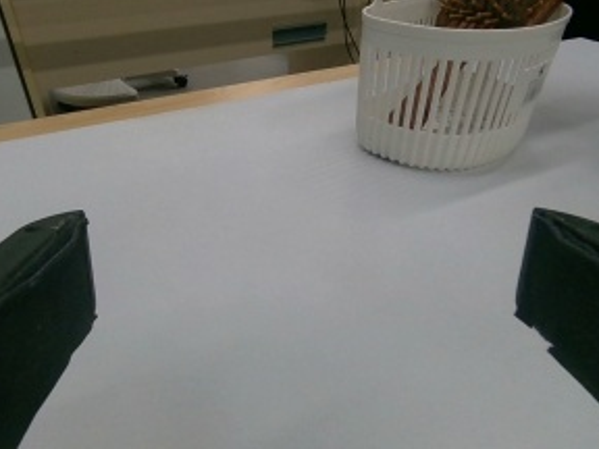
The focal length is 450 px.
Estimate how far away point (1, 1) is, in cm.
117.2
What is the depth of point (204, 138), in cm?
38.2
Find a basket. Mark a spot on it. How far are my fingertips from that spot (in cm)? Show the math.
Where the fingertips would meet: at (294, 229), depth ~ 11.4 cm
Basket: at (450, 80), depth ~ 28.2 cm
Ahead = object depth - fingertip depth = 28.2 - 11.4 = 16.8 cm
Right of the fingertips ~ 11.2 cm
Down from the fingertips ~ -8.3 cm
Straight-line distance = sqrt(ahead**2 + right**2 + down**2) = sqrt(16.8**2 + 11.2**2 + (-8.3)**2) = 21.8 cm
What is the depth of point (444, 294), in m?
0.23
